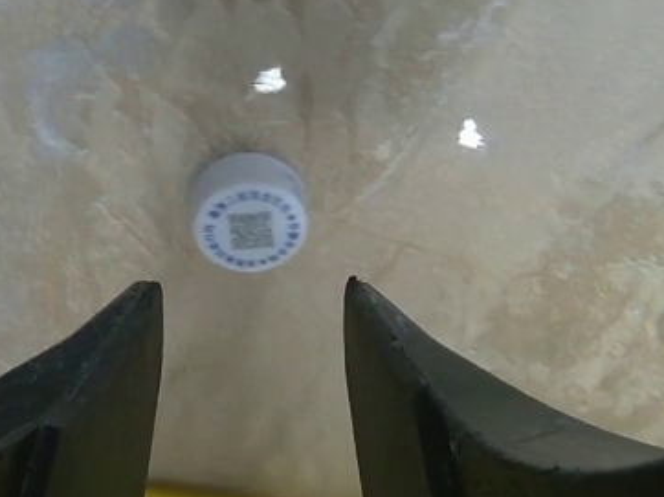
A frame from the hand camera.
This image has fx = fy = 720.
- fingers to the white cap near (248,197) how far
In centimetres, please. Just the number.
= 3.8
